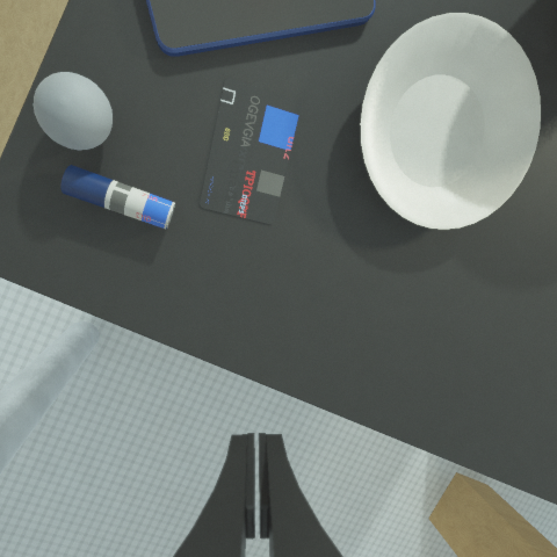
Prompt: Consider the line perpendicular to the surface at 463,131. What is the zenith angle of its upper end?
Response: 0 deg

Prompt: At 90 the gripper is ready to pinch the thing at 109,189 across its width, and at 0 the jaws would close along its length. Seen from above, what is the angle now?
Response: 21 deg

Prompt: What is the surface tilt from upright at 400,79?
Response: 60 deg

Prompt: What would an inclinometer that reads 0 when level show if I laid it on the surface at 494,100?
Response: 30 deg

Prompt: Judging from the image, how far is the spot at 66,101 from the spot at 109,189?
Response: 5.0 centimeters

